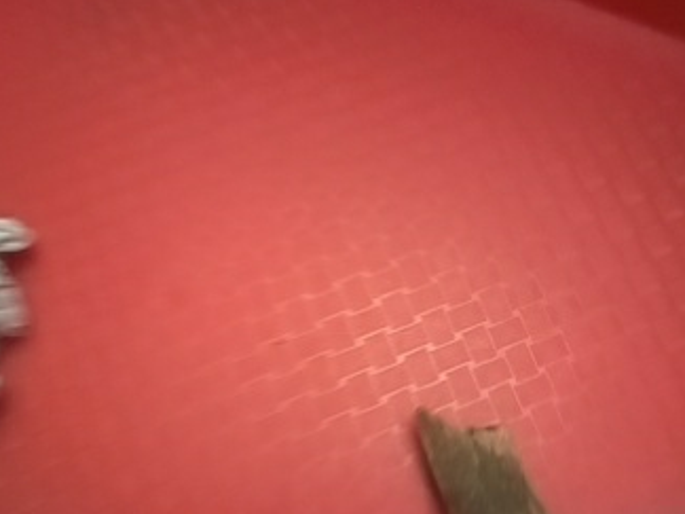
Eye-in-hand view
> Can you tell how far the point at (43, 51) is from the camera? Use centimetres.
Approximately 21.8 centimetres.
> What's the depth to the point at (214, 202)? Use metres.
Approximately 0.202 metres.
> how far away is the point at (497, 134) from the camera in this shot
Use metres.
Approximately 0.209 metres.
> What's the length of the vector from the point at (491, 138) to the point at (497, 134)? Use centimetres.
Approximately 0.2 centimetres.
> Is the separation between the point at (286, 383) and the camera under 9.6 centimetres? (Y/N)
N.
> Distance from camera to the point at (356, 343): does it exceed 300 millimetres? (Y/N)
N.
